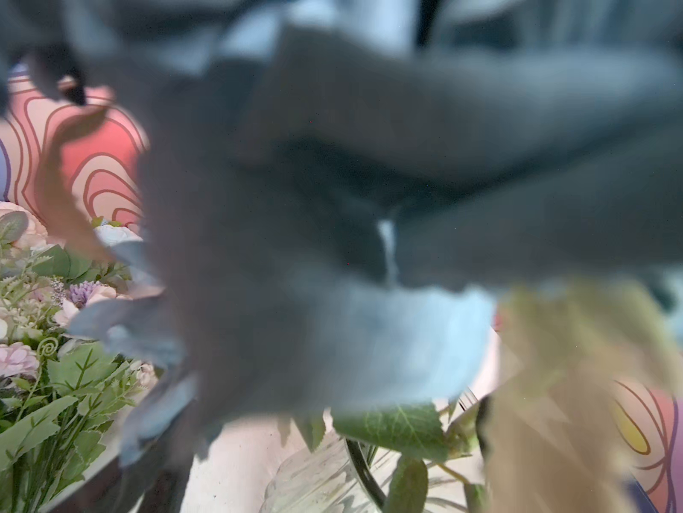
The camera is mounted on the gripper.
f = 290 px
**Question:** Estimate depth: the spot at pixel x=36, y=308. [millimeters]
**Answer:** Its depth is about 223mm.

**Question:** How far off is the spot at pixel x=198, y=493 from whoever took this picture in millimeters?
**Answer:** Estimated at 265mm.

**Question:** Is the spot at pixel x=120, y=372 further away from the camera than the spot at pixel x=290, y=411? Reply YES or NO.
**Answer:** YES

**Question:** Check whether the distance from the camera to the spot at pixel x=90, y=392 exceeds 200mm. Reply YES or NO.
**Answer:** YES

